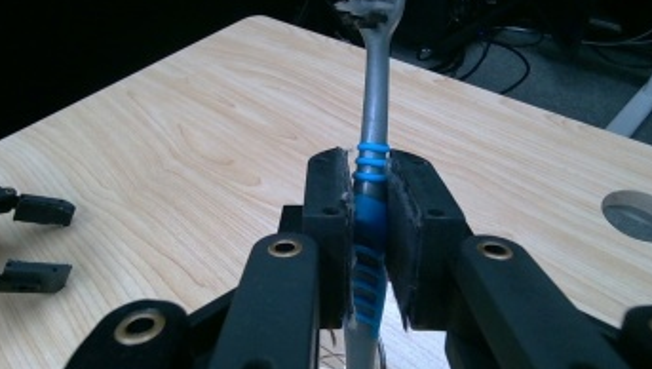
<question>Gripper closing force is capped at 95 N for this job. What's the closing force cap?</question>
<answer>95 N</answer>
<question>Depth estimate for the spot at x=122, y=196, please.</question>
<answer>The spot at x=122, y=196 lies at roughly 37.6 cm from the camera.</answer>
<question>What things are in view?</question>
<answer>Gripper, toothbrush, wood-grain table, second gripper's tips, cables</answer>
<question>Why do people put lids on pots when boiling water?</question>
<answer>A lid traps heat, so the water boils sooner.</answer>
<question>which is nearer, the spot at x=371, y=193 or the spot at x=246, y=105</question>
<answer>In the comparison between the spot at x=371, y=193 and the spot at x=246, y=105, the closer to the camera is the spot at x=371, y=193.</answer>
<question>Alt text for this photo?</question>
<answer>A black robot gripper holds a grey and blue toothbrush above a light wood-grain table.</answer>
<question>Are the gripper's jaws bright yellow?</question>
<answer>No, the gripper's jaws are black.</answer>
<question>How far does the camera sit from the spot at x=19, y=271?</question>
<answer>From the look of it, the spot at x=19, y=271 is 28.2 cm from the camera.</answer>
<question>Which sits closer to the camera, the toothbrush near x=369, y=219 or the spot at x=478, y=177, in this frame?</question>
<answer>Comparing the toothbrush near x=369, y=219 and the spot at x=478, y=177, the smaller distance from the camera belongs to the toothbrush near x=369, y=219.</answer>
